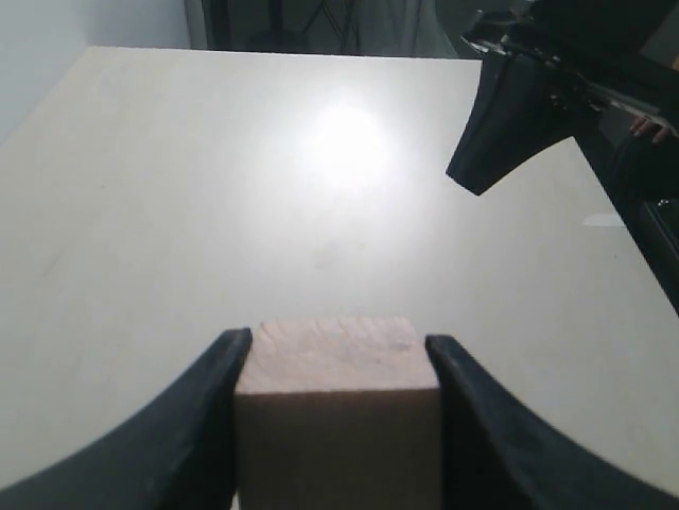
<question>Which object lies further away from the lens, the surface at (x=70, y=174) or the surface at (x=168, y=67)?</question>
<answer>The surface at (x=168, y=67)</answer>
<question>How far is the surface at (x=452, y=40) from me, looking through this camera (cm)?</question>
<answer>214.6 cm</answer>
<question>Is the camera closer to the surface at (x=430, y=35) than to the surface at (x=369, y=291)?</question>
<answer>No</answer>
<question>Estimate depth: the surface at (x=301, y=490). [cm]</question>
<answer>6.1 cm</answer>
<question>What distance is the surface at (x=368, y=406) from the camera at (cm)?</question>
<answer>8.4 cm</answer>
